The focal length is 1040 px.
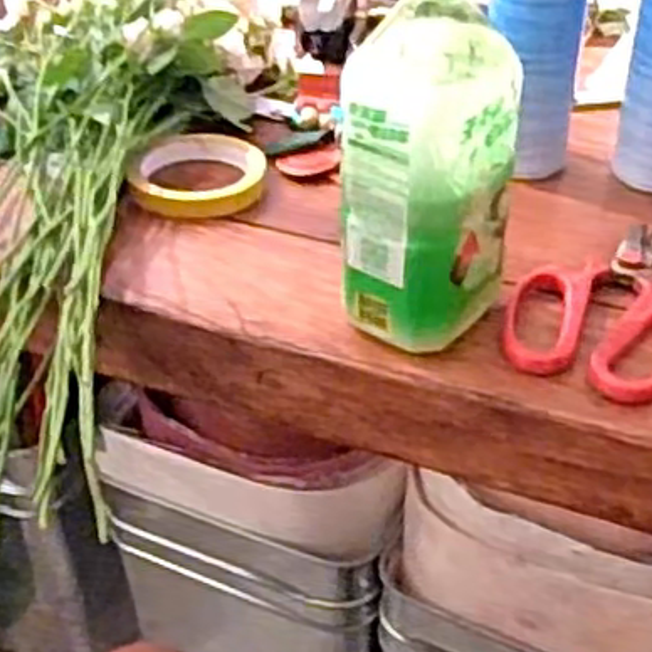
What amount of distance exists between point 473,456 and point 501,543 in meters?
0.213

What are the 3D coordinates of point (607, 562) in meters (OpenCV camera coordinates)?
(0.204, 0.171, 0.751)

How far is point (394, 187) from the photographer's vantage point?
1.754 feet

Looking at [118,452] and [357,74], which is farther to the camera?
[118,452]

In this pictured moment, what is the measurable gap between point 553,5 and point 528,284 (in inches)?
7.51

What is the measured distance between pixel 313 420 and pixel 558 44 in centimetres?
29.9

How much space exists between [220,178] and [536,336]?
28.1cm

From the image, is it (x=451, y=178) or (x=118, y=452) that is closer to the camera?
(x=451, y=178)

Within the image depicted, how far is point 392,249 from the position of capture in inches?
21.99

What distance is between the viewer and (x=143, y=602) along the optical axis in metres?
1.183

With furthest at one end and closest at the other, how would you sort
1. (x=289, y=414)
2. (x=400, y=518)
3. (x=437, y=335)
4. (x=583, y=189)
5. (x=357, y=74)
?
1. (x=400, y=518)
2. (x=583, y=189)
3. (x=289, y=414)
4. (x=437, y=335)
5. (x=357, y=74)

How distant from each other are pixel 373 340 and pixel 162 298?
0.137 metres

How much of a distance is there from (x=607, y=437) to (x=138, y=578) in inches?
29.74

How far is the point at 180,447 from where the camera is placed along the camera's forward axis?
93.3 centimetres

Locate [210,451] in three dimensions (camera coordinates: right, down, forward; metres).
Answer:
(-0.102, 0.111, 0.926)

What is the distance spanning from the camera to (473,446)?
597 mm

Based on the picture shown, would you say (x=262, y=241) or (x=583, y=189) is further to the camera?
(x=583, y=189)

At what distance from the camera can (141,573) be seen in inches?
46.53

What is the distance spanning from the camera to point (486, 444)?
0.591 meters

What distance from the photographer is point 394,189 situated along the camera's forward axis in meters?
0.536

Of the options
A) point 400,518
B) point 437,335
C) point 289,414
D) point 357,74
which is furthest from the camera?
point 400,518

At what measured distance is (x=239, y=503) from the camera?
942 millimetres

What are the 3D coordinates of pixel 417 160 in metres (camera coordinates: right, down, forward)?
(0.045, -0.082, 0.518)
